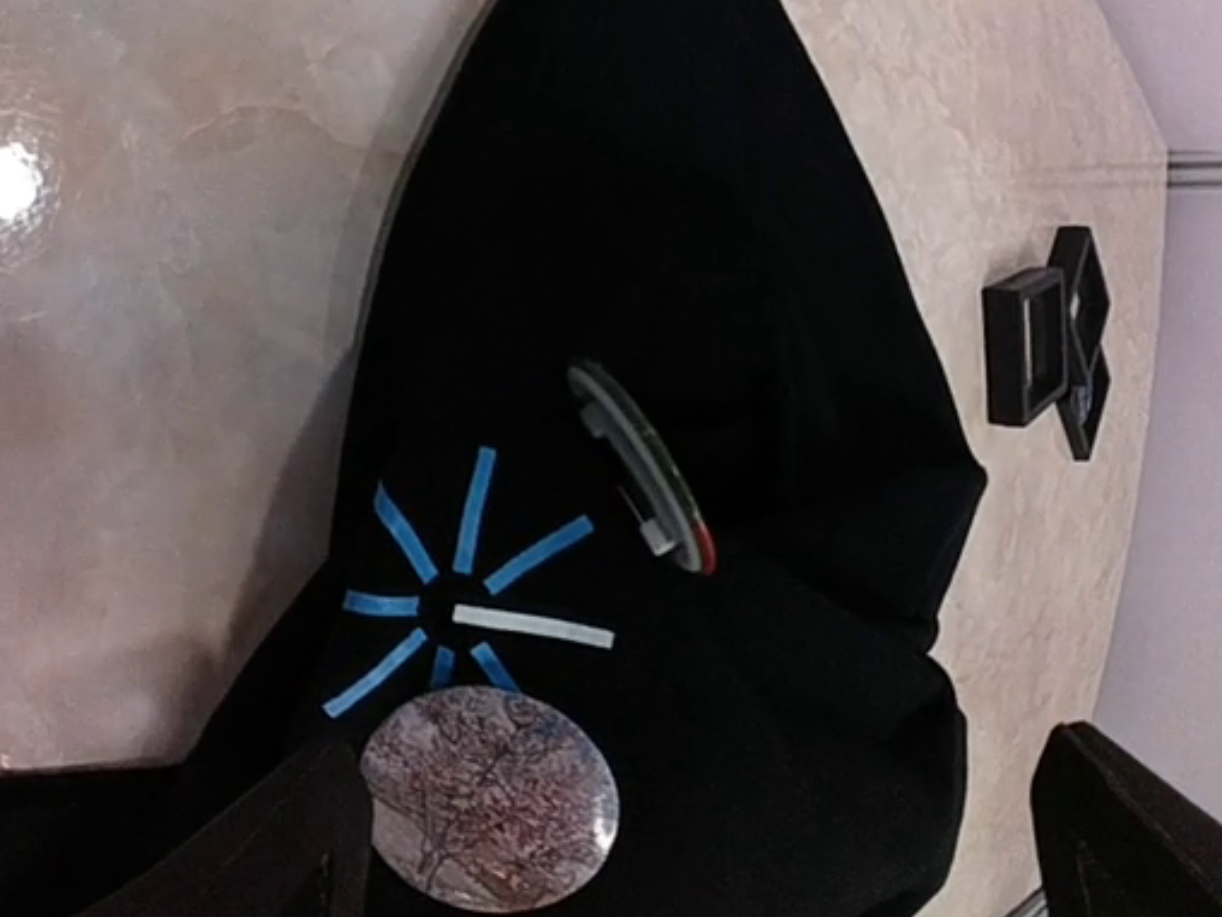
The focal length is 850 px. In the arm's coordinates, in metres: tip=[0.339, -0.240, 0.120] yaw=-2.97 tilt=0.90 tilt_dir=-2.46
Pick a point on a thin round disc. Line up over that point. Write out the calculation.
Thin round disc: pixel (496, 795)
Going straight down, the gripper lands at: (463, 676)
Gap right in the picture ≈ 0.002 m
Gap up in the picture ≈ -0.021 m
Picture right, in the arm's axes = (cos(yaw), sin(yaw)) = (cos(-2.97), sin(-2.97)) = (-0.985, -0.171)
Picture up, in the arm's axes = (-sin(yaw), cos(yaw)) = (0.171, -0.985)
Move = gap right · picture right + gap up · picture up = 0.002 · (-0.985, -0.171) + (-0.021) · (0.171, -0.985) = (-0.006, 0.020) m
Goal = tip + move = (0.339, -0.240) + (-0.006, 0.020) = (0.333, -0.220) m
Length of the move = √((-0.006)² + 0.020²) = 0.021 m
Already lined up (within 0.02 m)? 0.021 ≥ 0.02, so no
